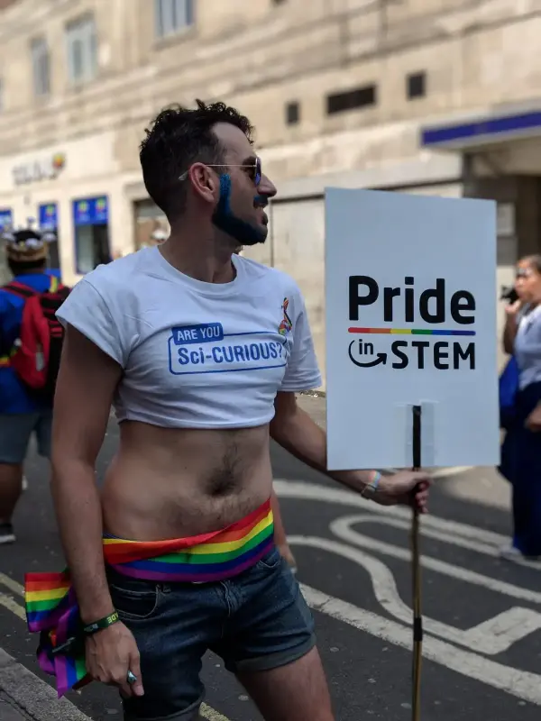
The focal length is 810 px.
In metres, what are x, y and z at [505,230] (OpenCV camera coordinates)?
(3.07, -1.70, 10.57)

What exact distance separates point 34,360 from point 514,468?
9.30 feet

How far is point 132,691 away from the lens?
66.3 inches

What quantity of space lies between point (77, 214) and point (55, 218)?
4.32 ft

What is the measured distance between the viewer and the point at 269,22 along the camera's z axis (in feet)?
42.9

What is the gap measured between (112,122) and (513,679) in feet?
51.7

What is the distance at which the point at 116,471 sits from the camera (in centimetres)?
179

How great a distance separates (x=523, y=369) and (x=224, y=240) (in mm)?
3244

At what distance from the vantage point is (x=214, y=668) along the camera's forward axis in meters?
3.39

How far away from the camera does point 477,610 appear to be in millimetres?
3945

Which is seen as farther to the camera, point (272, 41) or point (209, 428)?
point (272, 41)

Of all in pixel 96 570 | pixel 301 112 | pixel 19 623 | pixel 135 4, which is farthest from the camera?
pixel 135 4

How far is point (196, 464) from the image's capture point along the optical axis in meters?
1.77

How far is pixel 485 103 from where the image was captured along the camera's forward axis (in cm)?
1035

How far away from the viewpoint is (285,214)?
2.54 meters

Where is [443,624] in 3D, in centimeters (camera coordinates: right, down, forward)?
(81, 124, 381)

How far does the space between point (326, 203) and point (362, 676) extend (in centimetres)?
220

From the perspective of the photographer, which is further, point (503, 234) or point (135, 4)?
point (135, 4)

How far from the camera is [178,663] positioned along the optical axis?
5.84 ft

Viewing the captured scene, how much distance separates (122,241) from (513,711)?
14553 mm

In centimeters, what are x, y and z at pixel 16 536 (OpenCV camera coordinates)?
(-158, 110, 504)

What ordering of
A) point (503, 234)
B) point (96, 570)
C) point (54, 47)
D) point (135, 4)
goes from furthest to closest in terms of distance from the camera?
point (54, 47), point (135, 4), point (503, 234), point (96, 570)
